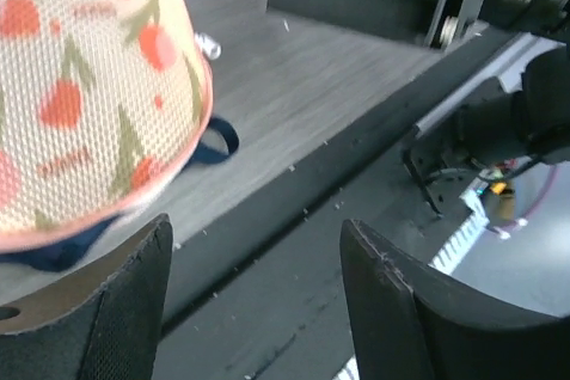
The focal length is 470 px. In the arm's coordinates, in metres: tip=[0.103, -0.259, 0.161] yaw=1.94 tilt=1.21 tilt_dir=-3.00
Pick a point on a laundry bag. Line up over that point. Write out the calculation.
Laundry bag: pixel (50, 78)
Going straight down, the gripper lands at: (129, 260)
Gap right in the picture ≈ -0.059 m
Gap up in the picture ≈ 0.070 m
Picture right, in the arm's axes = (cos(yaw), sin(yaw)) = (cos(1.94), sin(1.94)) = (-0.361, 0.933)
Picture up, in the arm's axes = (-sin(yaw), cos(yaw)) = (-0.933, -0.361)
Move = gap right × picture right + gap up × picture up = -0.059 × (-0.361, 0.933) + 0.070 × (-0.933, -0.361) = (-0.044, -0.080) m
Target = tip + move = (0.103, -0.259) + (-0.044, -0.080) = (0.059, -0.339) m
Length of the move = √((-0.044)² + (-0.080)²) = 0.091 m
Lined up already (within 0.02 m)? 0.091 ≥ 0.02, so no
